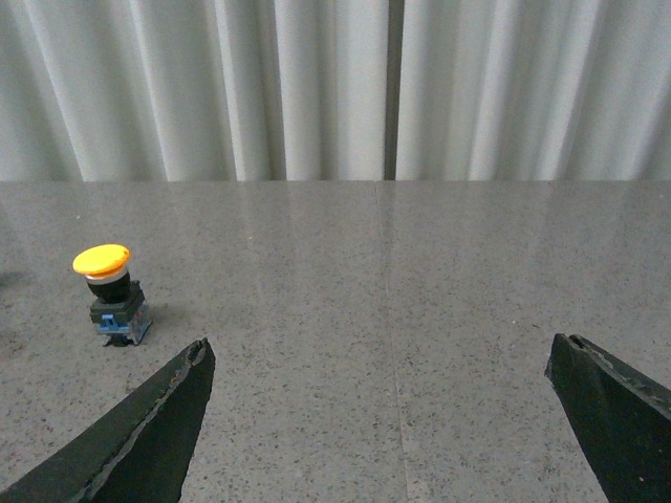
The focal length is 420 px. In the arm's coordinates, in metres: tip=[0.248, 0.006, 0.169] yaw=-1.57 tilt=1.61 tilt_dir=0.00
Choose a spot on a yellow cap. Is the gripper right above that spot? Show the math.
Yellow cap: pixel (103, 261)
Going straight down, the gripper lands: below the image
Offset right in the image: about -0.182 m
Offset up in the image: about 0.191 m
Image right, in the arm's axes = (cos(yaw), sin(yaw)) = (cos(-1.57), sin(-1.57)) = (0.001, -1.000)
Image up, in the arm's axes = (-sin(yaw), cos(yaw)) = (1.000, 0.001)
Move = offset right * image right + offset up * image up = -0.182 * (0.001, -1.000) + 0.191 * (1.000, 0.001) = (0.191, 0.182) m
Target = tip + move = (0.248, 0.006) + (0.191, 0.182) = (0.439, 0.188) m
Length of the move = sqrt(0.191^2 + 0.182^2) = 0.264 m
Lined up (within 0.02 m)? 0.264 >= 0.02, so no
